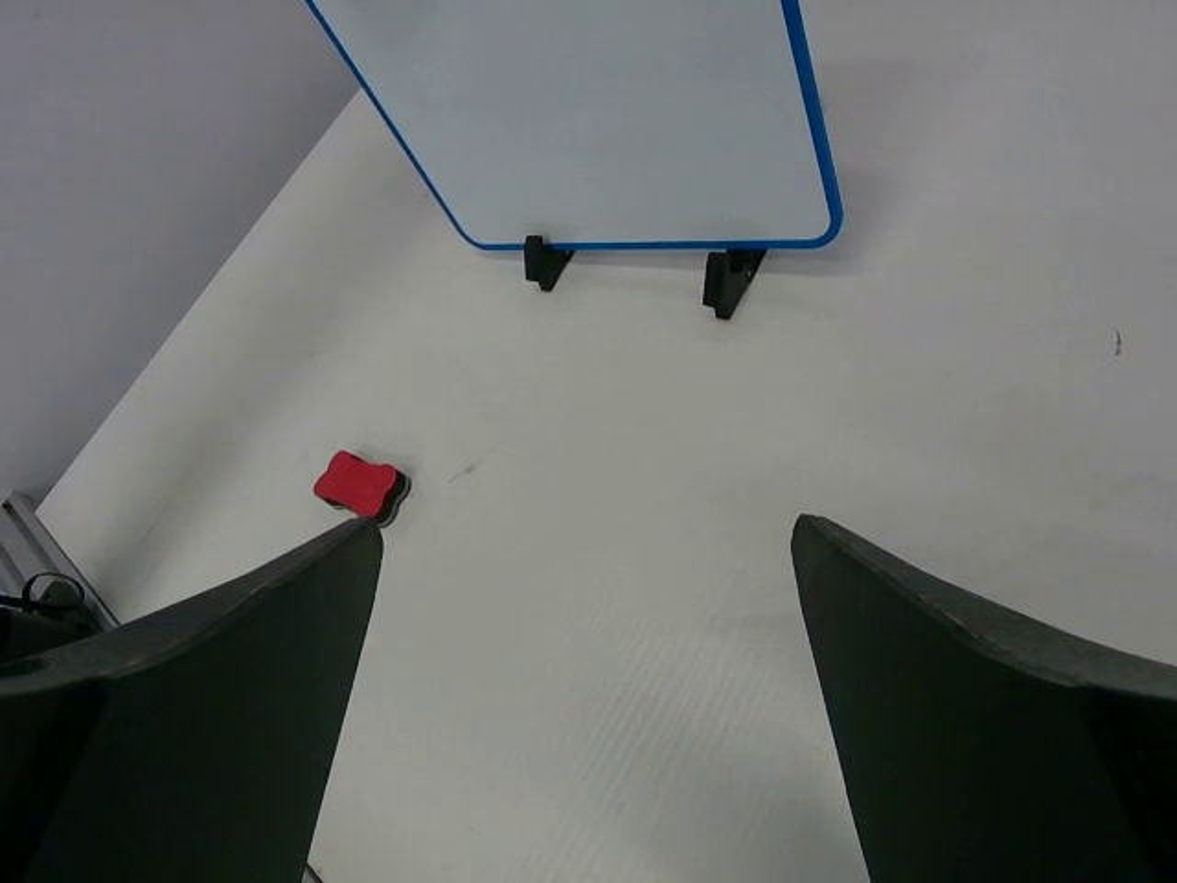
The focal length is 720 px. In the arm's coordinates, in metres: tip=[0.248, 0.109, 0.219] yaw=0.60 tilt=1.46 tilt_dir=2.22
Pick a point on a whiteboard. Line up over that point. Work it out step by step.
Whiteboard: at (582, 124)
Where the gripper would land: (802, 725)
Offset right in the picture ~ -0.051 m
Offset up in the picture ~ 0.312 m
Picture right, in the arm's axes = (cos(yaw), sin(yaw)) = (cos(0.60), sin(0.60)) = (0.825, 0.565)
Picture up, in the arm's axes = (-sin(yaw), cos(yaw)) = (-0.565, 0.825)
Move = offset right * picture right + offset up * picture up = -0.051 * (0.825, 0.565) + 0.312 * (-0.565, 0.825) = (-0.218, 0.229) m
Goal = tip + move = (0.248, 0.109) + (-0.218, 0.229) = (0.030, 0.338) m
Distance to move = sqrt((-0.218)**2 + 0.229**2) = 0.316 m
Lined up to begin with (within 0.02 m)? 0.316 >= 0.02, so no
